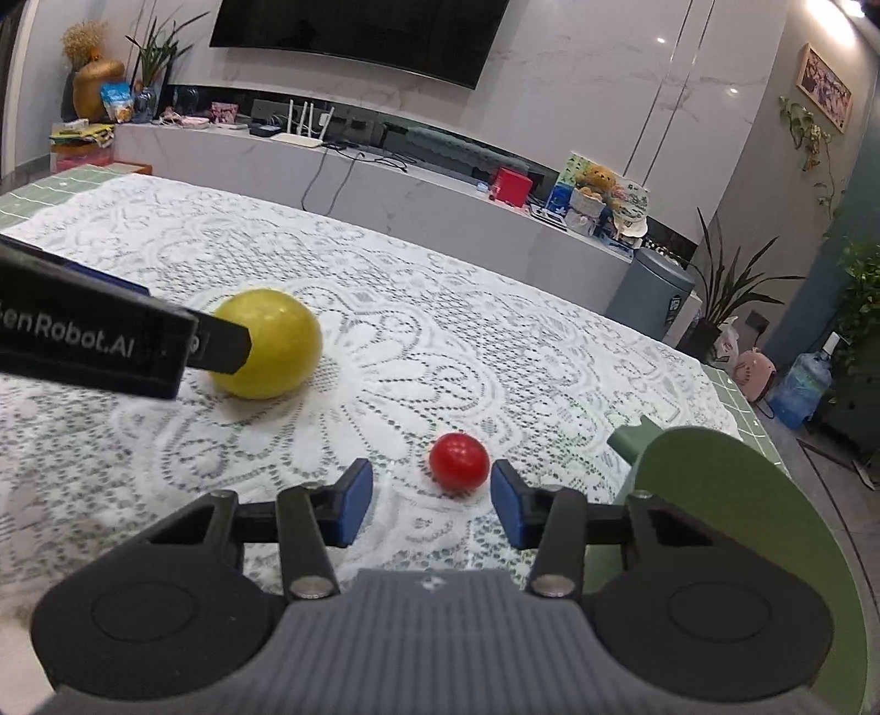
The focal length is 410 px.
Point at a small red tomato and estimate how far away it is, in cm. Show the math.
Location: (456, 460)
Edges: (459, 433), (459, 490)
Apparent size = 490 - 433 = 57 px
Actual size ≈ 3.0 cm
Distance from the camera = focal length * actual size / apparent size = 410 * 3.0 / 57 = 21.6 cm
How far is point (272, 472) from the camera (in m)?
0.183
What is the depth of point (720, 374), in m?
0.504
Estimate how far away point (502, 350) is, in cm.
34.5
